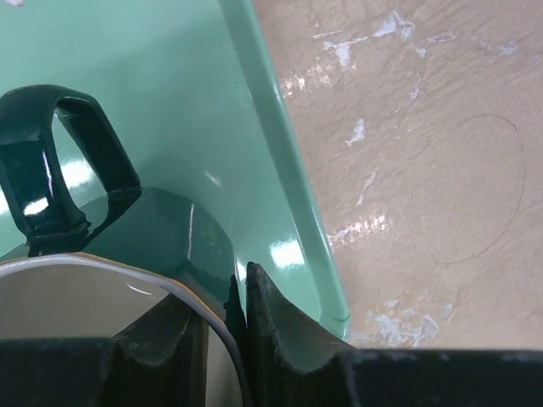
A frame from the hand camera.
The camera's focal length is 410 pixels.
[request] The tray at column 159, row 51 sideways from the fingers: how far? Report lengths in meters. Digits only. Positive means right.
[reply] -0.030
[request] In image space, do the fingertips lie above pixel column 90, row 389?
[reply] Yes.
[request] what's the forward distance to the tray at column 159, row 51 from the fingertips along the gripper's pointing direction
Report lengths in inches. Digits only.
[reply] 3.7
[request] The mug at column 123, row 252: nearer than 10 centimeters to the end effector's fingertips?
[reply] Yes.
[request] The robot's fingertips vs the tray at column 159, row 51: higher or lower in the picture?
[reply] Lower.
